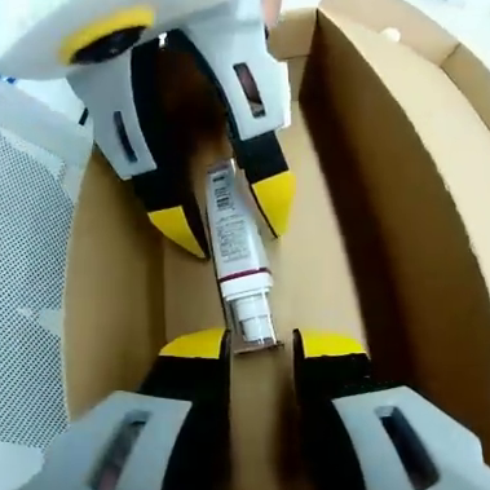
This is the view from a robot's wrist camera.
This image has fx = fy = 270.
width across the tube: 2.7 cm
the brown cardboard shoe box z-depth: 9.1 cm
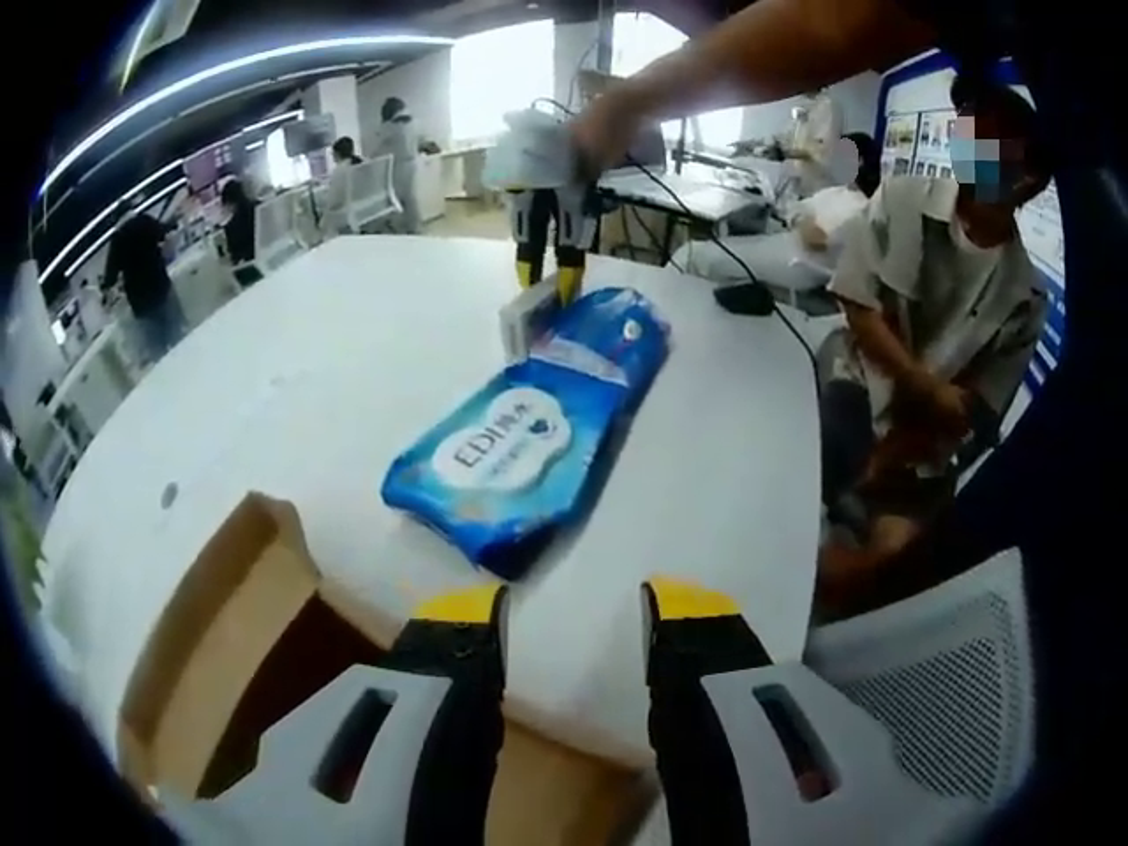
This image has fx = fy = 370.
width across the wipes pack: 12.2 cm
the wipes pack z-depth: 24.2 cm
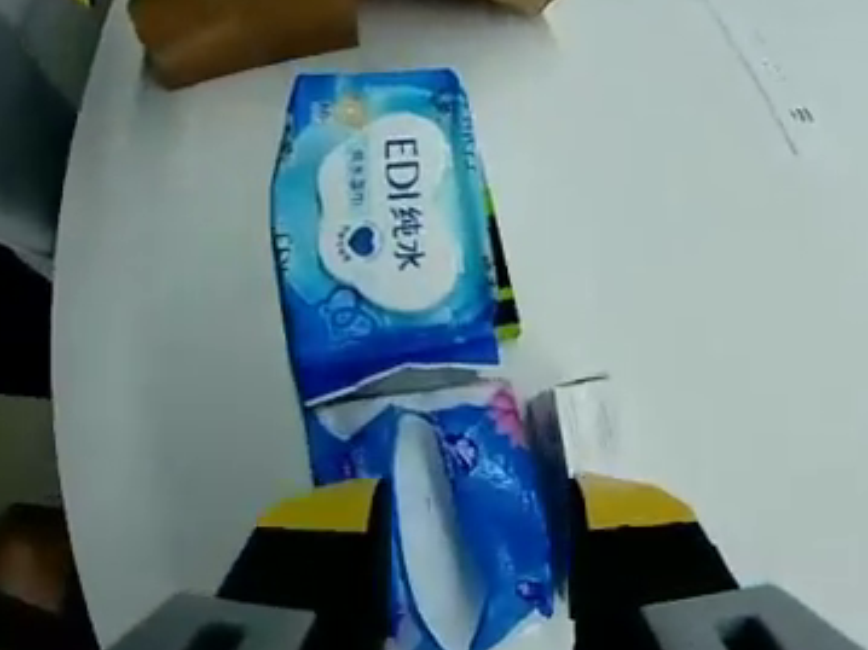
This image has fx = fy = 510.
the wipes pack @ column 380, row 223 z-depth: 26.0 cm
